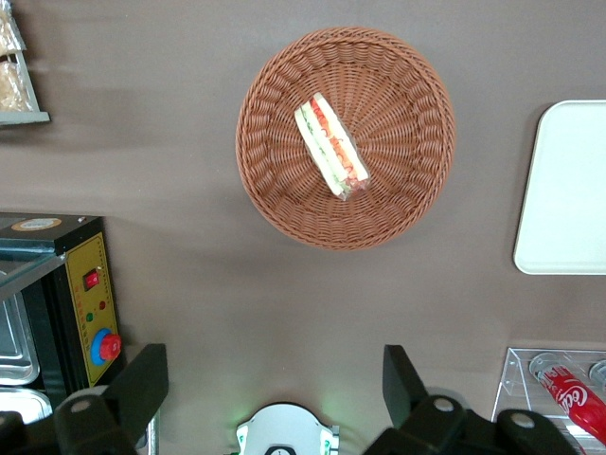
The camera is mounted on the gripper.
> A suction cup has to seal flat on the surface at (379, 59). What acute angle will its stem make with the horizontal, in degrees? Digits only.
26
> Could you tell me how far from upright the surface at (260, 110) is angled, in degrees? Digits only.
28
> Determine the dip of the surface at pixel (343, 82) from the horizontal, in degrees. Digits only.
3
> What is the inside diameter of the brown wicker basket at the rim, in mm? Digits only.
273
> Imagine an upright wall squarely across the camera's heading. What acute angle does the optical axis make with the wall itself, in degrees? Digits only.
18
